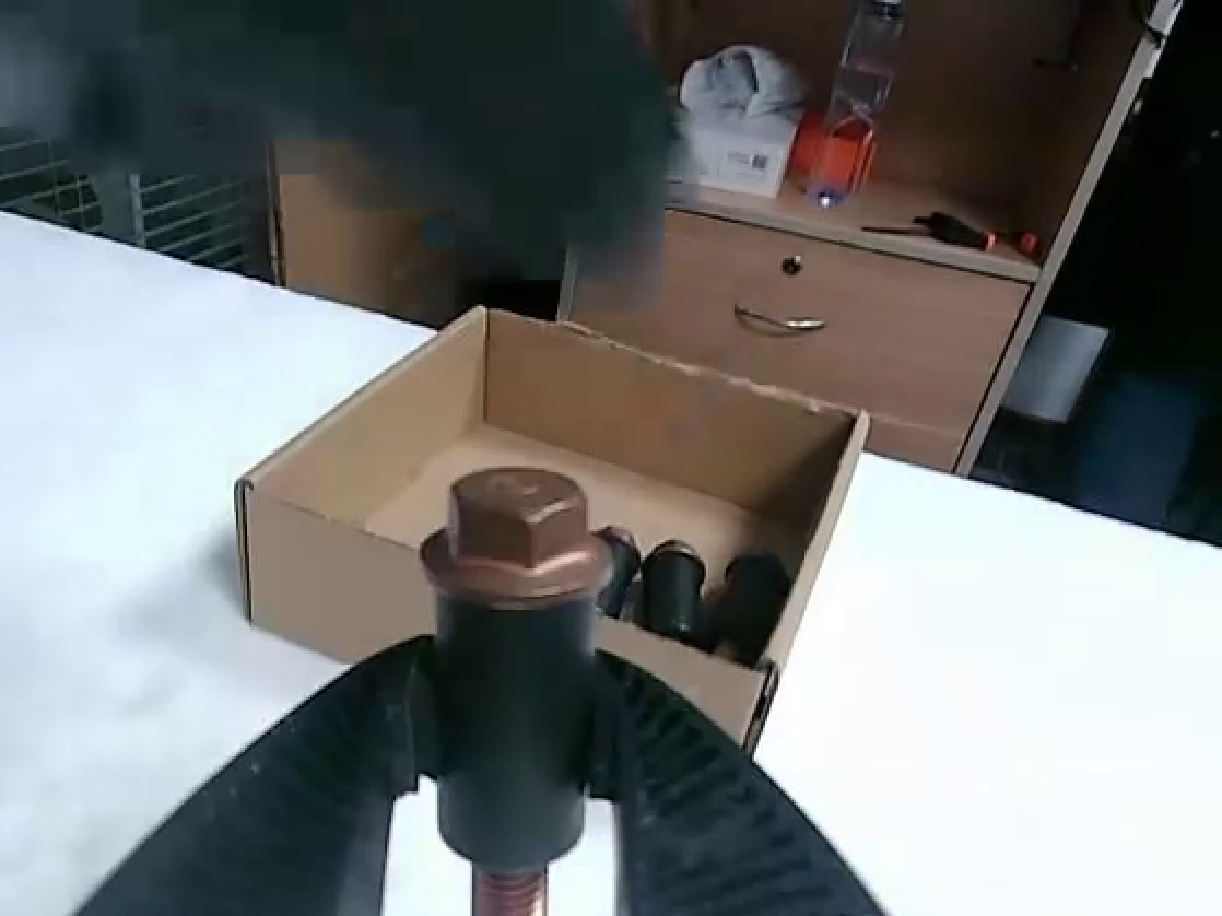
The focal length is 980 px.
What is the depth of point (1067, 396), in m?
1.922
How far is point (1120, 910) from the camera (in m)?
0.249
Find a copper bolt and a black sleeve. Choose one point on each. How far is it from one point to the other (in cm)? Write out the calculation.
Copper bolt: at (519, 532), depth ≈ 11.2 cm
Black sleeve: at (514, 755), depth ≈ 12.3 cm
Gap across the image ≈ 2.8 cm
Depth gap = 12.3 − 11.2 = 1.1 cm
Total distance = √(gap across the image² + depth gap²) = √(2.8² + 1.1²) = 3.0 cm
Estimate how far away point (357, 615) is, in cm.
27.4
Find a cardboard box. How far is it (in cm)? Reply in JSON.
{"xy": [353, 573], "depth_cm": 26.6}
